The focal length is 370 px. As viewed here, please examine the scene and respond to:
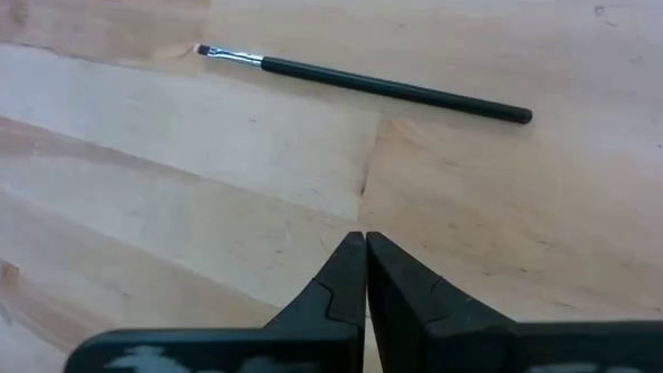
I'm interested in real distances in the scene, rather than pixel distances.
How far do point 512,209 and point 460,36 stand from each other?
6.3 centimetres

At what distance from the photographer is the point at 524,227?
0.122m

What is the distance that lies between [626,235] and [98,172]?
237 mm

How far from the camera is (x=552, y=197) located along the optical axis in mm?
119

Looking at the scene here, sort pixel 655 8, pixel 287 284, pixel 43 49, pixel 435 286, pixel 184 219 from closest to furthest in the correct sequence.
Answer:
pixel 435 286
pixel 655 8
pixel 287 284
pixel 184 219
pixel 43 49

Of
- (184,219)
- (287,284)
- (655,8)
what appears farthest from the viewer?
(184,219)

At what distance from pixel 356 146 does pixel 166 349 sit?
117 mm

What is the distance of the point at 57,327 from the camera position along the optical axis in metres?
0.217

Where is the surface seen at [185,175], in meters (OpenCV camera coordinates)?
(-0.070, -0.005, 0.177)

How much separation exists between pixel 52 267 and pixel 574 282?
26.6cm

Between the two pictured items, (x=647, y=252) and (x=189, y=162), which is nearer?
(x=647, y=252)

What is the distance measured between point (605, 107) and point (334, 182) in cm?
9.4

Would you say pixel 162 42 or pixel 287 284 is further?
pixel 162 42

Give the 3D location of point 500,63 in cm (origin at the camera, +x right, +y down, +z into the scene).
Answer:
(5.8, -4.2, 12.4)

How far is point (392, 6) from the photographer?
5.41 inches

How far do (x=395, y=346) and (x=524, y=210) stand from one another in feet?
0.246

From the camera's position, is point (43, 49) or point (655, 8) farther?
point (43, 49)

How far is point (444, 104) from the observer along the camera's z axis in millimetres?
130

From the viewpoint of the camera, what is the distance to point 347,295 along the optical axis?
67 millimetres

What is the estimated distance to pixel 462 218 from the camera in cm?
13.0

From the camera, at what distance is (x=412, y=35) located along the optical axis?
13.5cm

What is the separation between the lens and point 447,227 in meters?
0.132

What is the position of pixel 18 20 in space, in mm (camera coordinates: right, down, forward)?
(-192, -102, 226)
